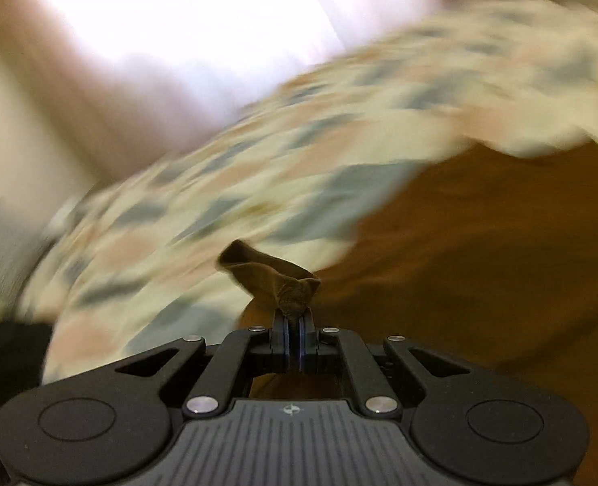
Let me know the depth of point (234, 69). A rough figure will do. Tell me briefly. Point (234, 69) is at a depth of 1413 mm.
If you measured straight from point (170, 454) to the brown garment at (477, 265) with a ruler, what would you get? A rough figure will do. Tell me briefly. The brown garment at (477, 265) lies at a distance from point (170, 454) of about 225 mm.
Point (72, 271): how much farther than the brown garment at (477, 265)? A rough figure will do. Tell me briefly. Depth-wise, point (72, 271) exceeds the brown garment at (477, 265) by 483 mm.
